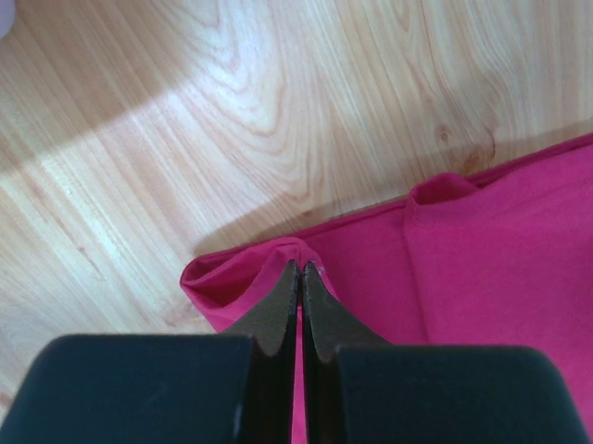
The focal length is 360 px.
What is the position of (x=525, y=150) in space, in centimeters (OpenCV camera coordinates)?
(10.2, -3.4, 16.4)

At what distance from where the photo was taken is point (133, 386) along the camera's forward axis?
1.21 inches

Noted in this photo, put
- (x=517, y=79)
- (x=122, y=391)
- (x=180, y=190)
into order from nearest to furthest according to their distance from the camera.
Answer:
(x=122, y=391) → (x=517, y=79) → (x=180, y=190)

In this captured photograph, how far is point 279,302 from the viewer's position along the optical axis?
100mm

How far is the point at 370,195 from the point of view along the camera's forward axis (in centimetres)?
17.8

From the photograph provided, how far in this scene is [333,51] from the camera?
0.151 meters

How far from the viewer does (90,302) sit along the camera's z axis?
0.217m

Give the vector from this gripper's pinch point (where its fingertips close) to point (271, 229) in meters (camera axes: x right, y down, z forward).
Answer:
(-0.015, -0.018, 0.040)

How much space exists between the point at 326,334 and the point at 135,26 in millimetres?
150

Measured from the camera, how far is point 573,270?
0.609ft

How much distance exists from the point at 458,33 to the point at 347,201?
8.5 centimetres

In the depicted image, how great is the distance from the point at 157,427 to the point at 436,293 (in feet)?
0.613

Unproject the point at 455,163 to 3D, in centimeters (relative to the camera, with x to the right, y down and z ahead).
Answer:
(7.1, -2.9, 16.9)

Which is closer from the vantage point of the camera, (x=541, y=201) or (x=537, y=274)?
(x=541, y=201)

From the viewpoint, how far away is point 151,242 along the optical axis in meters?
0.196

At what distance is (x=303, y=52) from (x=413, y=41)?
46 millimetres

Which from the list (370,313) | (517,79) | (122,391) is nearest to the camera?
(122,391)

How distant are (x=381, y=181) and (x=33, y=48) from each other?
0.545ft

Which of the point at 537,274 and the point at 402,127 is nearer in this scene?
the point at 402,127

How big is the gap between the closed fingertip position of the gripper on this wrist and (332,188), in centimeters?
5.0

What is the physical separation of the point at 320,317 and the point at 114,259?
15.7cm

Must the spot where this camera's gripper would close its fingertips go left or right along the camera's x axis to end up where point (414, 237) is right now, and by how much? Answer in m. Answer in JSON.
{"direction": "right", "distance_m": 0.056}

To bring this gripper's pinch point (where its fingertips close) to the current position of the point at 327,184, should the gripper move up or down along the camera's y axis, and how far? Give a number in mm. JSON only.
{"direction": "up", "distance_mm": 40}

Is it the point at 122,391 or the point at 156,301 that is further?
the point at 156,301

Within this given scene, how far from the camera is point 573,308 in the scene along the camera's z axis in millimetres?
196

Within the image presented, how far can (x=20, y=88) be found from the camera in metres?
0.164

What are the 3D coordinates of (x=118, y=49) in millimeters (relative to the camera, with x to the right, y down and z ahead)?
(-80, -76, 155)
